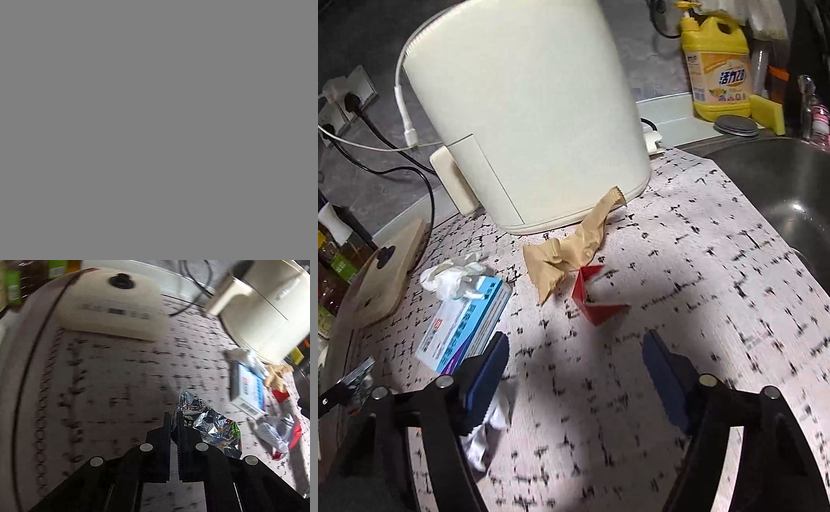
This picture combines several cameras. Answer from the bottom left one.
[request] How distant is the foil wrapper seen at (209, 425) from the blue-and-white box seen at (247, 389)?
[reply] About 0.133 metres, straight-line.
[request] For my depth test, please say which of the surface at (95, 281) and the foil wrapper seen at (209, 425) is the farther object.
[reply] It would be the surface at (95, 281).
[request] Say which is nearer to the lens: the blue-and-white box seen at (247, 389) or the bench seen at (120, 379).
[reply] The bench.
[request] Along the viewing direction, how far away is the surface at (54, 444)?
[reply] It's 0.120 metres away.
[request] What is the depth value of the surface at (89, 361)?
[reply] The camera is 0.181 metres from the surface at (89, 361).
